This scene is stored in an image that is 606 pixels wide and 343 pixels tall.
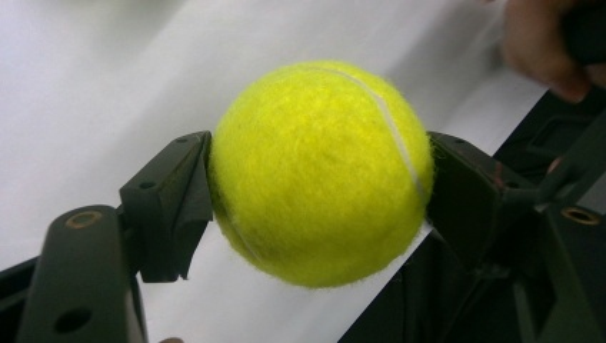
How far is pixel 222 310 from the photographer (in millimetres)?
195

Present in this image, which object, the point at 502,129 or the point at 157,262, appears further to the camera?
the point at 502,129

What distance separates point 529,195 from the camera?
0.224 ft

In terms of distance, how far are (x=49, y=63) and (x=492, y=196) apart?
19.6 centimetres

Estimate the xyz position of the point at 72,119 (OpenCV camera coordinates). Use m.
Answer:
(-0.119, -0.027, 0.158)

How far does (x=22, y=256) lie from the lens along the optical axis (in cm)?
16.5

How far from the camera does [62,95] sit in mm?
155

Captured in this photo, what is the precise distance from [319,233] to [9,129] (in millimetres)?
174

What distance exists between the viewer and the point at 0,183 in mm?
157

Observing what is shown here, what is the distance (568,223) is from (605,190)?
67 mm

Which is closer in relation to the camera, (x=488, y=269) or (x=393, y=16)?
(x=488, y=269)

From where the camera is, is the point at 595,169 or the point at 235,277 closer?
the point at 595,169

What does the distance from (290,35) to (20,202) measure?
16.8 cm

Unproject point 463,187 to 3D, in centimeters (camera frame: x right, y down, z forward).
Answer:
(4.1, 0.4, 7.9)

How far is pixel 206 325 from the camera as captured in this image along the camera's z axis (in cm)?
19.4

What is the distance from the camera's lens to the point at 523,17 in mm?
161

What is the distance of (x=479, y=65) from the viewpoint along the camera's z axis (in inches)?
7.86

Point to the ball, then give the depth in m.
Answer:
[322, 172], 0.070 m
